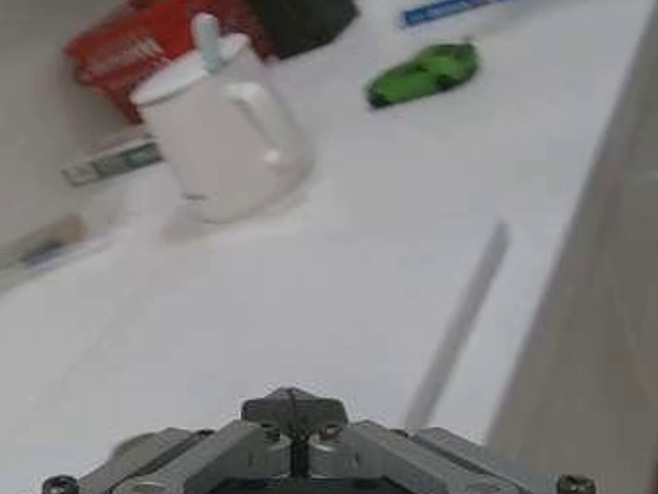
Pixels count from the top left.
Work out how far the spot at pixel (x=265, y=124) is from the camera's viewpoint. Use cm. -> Somewhere near 50.9 cm.
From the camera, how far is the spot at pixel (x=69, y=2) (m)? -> 0.877 m.
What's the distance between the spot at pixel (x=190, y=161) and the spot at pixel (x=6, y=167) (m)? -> I'd say 0.358 m.
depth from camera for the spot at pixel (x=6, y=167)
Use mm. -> 781 mm.
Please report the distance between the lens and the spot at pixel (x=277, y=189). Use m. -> Approximately 0.526 m.
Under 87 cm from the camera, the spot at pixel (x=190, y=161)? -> Yes.
